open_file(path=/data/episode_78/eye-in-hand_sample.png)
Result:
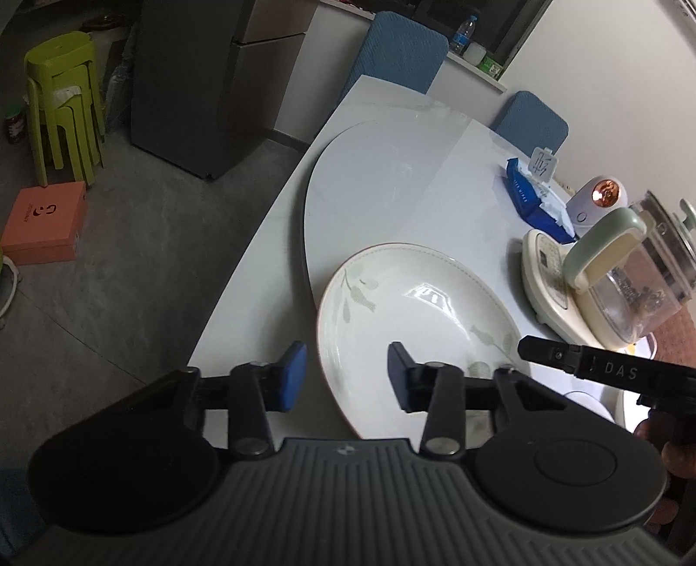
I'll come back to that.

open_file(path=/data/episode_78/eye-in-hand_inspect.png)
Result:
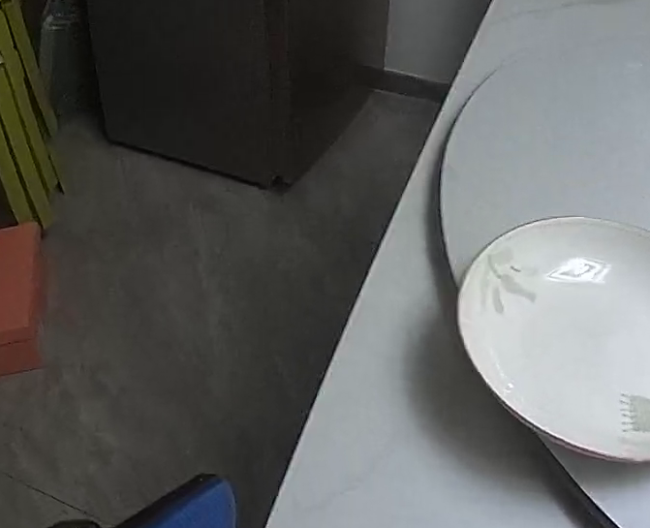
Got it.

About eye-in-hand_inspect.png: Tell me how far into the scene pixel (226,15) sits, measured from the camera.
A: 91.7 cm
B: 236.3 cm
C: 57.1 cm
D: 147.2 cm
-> D
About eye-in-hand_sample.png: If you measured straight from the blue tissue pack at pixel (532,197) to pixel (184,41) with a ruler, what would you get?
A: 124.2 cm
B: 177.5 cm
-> A
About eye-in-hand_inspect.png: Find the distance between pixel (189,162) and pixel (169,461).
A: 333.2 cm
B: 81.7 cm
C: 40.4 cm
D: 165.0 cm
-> B
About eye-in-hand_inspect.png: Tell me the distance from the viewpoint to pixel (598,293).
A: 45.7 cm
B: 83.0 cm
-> A
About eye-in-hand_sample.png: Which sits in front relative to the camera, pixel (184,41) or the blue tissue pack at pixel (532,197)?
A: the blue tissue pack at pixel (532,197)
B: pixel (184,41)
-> A
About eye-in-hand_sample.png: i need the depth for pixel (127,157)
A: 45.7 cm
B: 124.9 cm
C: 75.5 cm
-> B
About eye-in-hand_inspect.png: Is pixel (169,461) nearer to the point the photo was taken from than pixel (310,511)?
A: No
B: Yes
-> A
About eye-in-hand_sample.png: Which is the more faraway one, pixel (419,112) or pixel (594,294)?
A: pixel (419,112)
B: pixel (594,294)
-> A
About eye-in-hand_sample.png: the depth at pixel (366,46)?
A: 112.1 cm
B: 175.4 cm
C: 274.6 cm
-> A
